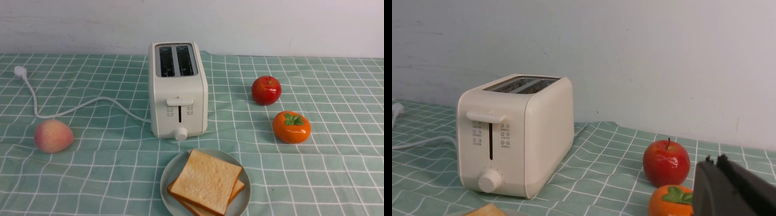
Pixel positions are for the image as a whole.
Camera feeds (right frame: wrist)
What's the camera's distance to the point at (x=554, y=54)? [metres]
Looks like 0.816 metres.
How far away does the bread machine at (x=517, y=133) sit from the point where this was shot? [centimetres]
Looks like 46.4 centimetres.
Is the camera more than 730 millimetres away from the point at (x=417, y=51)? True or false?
true
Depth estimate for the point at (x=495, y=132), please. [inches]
About 18.5 inches.
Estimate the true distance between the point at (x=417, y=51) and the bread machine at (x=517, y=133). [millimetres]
I get 663 millimetres.
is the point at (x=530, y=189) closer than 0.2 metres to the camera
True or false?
false
